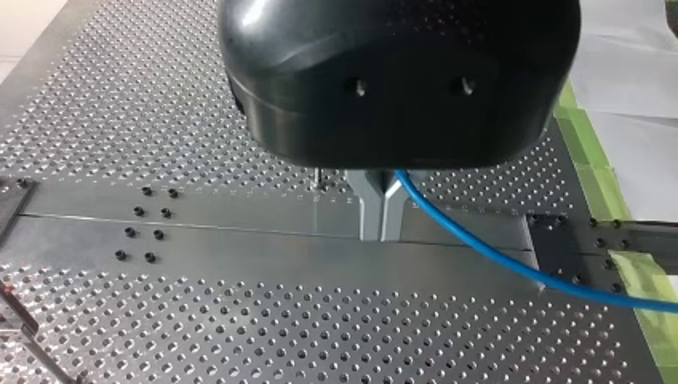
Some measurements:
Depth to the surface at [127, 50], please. Around 746 millimeters
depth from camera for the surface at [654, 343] Around 483 millimeters
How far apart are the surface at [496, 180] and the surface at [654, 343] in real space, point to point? Around 246 millimeters
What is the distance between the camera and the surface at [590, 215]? Around 590 millimeters
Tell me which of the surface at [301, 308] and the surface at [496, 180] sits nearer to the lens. The surface at [301, 308]
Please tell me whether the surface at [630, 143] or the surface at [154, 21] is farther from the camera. The surface at [154, 21]
